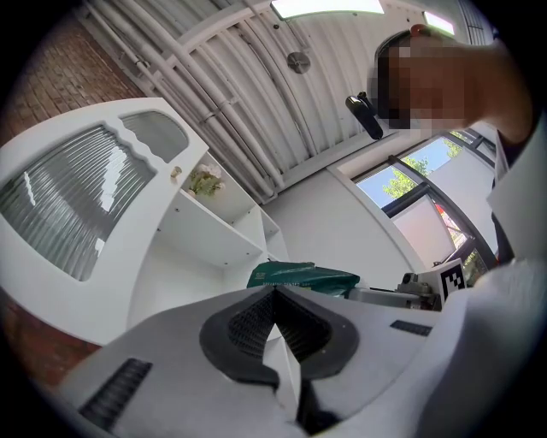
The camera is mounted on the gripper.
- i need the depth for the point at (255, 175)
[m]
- I'd say 1.287 meters.
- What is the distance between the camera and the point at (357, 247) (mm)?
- Somewhere near 921 millimeters.
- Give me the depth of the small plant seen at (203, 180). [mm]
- About 465 millimeters.
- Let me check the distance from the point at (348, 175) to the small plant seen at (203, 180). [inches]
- Looks like 72.2 inches.
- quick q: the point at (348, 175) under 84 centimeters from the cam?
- no
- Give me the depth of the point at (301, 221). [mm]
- The camera is 1342 millimeters from the point at (301, 221).
